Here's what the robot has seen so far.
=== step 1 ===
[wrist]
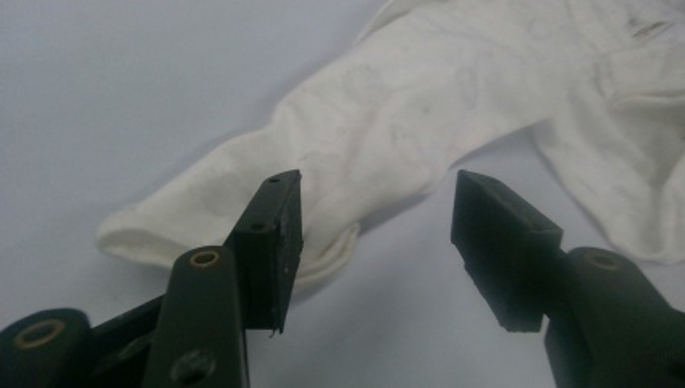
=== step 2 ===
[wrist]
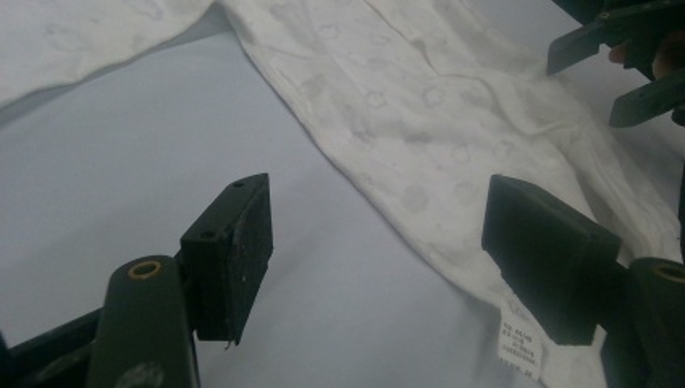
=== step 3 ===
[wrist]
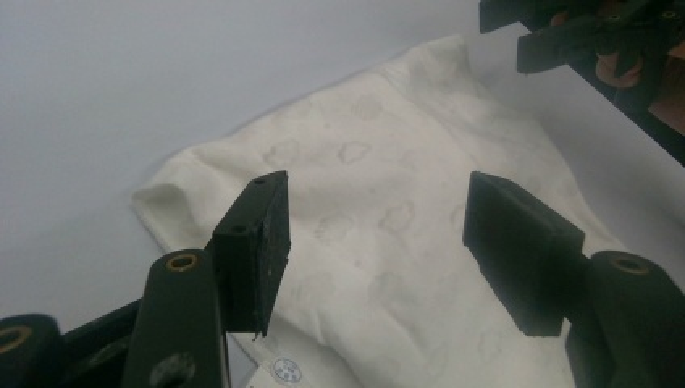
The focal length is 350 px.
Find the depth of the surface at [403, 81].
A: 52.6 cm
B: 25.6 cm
B: 25.6 cm
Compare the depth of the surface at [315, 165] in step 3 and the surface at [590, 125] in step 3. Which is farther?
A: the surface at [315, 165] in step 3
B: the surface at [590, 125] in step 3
B: the surface at [590, 125] in step 3
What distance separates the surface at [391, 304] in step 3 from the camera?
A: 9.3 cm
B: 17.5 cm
B: 17.5 cm
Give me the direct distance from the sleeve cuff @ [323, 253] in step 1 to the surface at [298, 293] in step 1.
1.5 cm
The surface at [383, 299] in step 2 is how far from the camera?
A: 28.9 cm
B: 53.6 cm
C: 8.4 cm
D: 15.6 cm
D: 15.6 cm
